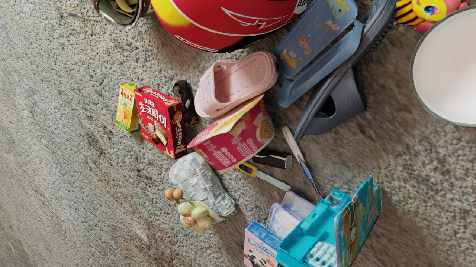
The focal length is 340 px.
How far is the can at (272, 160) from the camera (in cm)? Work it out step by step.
Edges: (253, 156), (291, 164)
Physical size ≈ 8.0 cm
Size in the image = √((291 − 253)² + (164 − 156)²) = 39 px
Distance = focal length × physical size ÷ size in the image = 340 × 8.0 ÷ 39 = 69.7 cm
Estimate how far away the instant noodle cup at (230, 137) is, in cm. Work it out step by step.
Edges: (187, 147), (263, 96)
Physical size ≈ 17.7 cm
Size in the image = √((263 − 187)² + (147 − 96)²) = 92 px
Distance = focal length × physical size ÷ size in the image = 340 × 17.7 ÷ 92 = 65.4 cm
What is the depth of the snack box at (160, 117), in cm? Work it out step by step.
Edges: (156, 89), (168, 155)
Physical size ≈ 16.0 cm
Size in the image = √((168 − 156)² + (155 − 89)²) = 67 px
Distance = focal length × physical size ÷ size in the image = 340 × 16.0 ÷ 67 = 81.2 cm
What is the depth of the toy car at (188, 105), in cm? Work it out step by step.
Edges: (178, 79), (194, 126)
Physical size ≈ 11.4 cm
Size in the image = √((194 − 178)² + (126 − 79)²) = 50 px
Distance = focal length × physical size ÷ size in the image = 340 × 11.4 ÷ 50 = 77.5 cm
